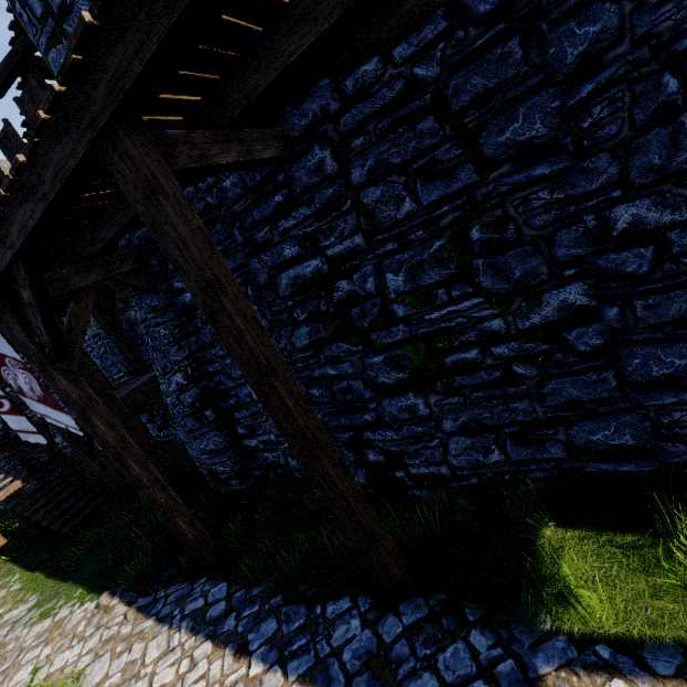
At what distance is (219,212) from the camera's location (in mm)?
5698

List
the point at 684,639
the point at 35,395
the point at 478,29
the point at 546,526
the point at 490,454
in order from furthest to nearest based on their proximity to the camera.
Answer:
the point at 35,395, the point at 490,454, the point at 546,526, the point at 478,29, the point at 684,639

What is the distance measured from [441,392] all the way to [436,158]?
283cm

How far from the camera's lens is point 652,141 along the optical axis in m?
3.00

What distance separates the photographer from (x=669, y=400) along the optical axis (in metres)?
3.53

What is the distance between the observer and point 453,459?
4.92 meters

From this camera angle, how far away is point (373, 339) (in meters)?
4.95

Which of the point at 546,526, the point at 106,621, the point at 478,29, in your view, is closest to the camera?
the point at 478,29

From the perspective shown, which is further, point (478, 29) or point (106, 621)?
point (106, 621)

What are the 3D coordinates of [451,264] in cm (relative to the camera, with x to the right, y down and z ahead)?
(129, -95, 420)

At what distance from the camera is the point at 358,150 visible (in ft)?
13.8

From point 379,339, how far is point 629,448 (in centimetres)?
312

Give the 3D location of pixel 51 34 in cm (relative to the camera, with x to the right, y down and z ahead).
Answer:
(-478, -505, 579)

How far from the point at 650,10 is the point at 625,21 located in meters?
0.15

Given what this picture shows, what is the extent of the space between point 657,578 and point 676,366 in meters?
1.98

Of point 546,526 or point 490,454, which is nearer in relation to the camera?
point 546,526

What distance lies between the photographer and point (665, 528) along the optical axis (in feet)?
11.7

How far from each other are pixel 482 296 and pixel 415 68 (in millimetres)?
2520

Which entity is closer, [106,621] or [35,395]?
[106,621]

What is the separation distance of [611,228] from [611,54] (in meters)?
1.44

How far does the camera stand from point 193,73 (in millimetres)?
3140

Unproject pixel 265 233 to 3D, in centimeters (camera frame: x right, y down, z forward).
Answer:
(-117, -164, 526)

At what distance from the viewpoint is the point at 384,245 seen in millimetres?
4522
